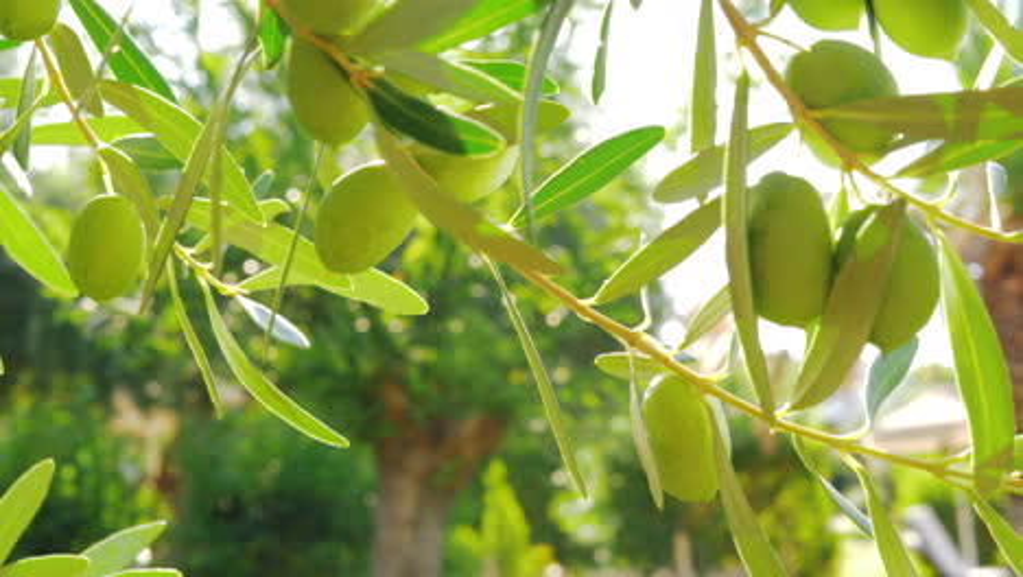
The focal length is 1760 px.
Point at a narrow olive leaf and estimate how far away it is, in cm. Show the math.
Position in the image: (739, 243)
Edges: (739, 77), (766, 414)
Size in the image = sqrt((766 - 739)^2 + (414 - 77)^2) = 338 px
Real size: about 5.2 cm
Depth = focal length * real size / size in the image = 1760 * 5.2 / 338 = 27.1 cm
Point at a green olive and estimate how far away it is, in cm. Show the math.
Position in the image: (788, 250)
Edges: (783, 173), (794, 324)
Size in the image = sqrt((794 - 783)^2 + (324 - 173)^2) = 151 px
Real size: about 2.5 cm
Depth = focal length * real size / size in the image = 1760 * 2.5 / 151 = 29.1 cm
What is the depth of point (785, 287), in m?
0.29
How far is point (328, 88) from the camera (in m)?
0.28
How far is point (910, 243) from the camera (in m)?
0.30
